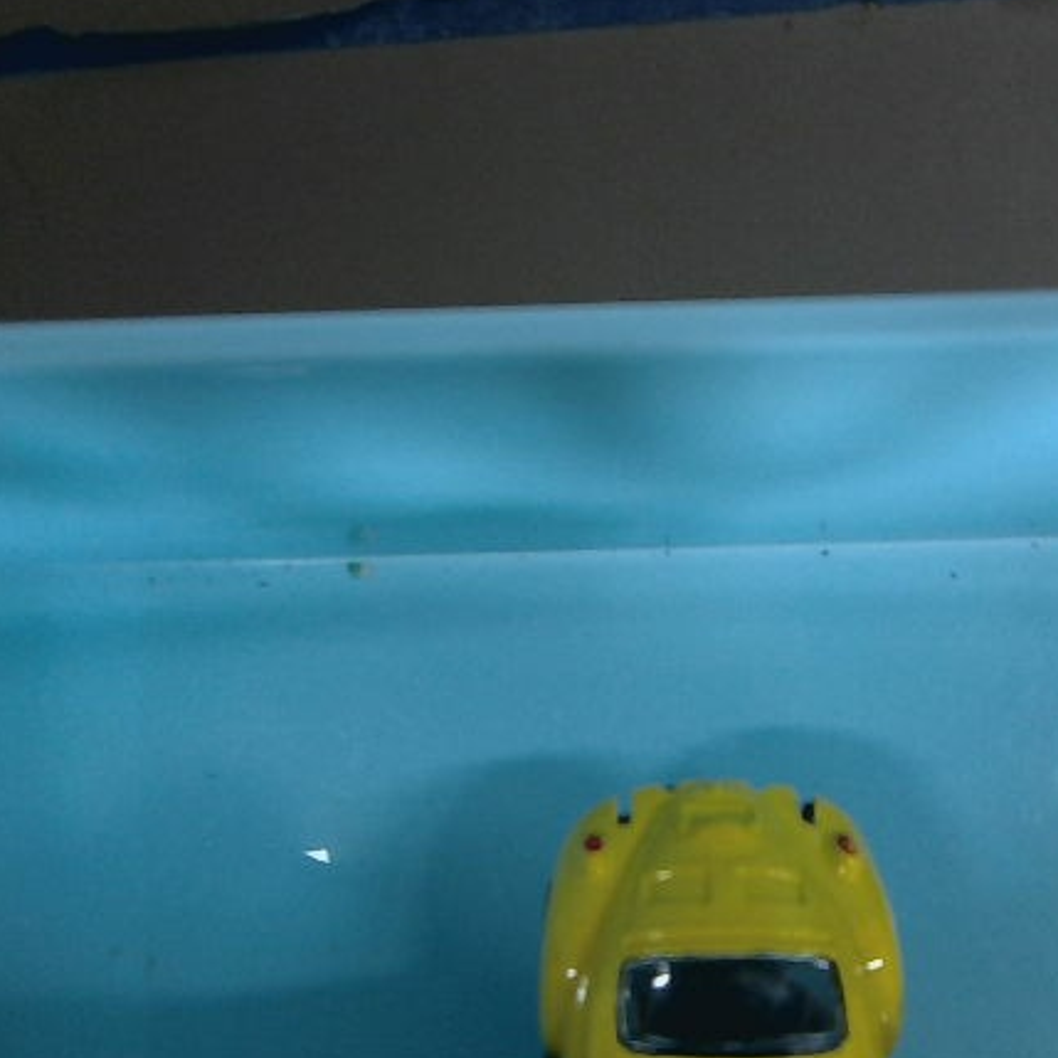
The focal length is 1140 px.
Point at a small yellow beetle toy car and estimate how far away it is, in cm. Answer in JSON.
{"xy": [723, 955], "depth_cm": 13.6}
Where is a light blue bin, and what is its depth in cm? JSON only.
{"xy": [252, 639], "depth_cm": 19.8}
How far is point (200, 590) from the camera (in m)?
0.200
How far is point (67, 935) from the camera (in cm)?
19.1
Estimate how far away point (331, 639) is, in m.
0.198
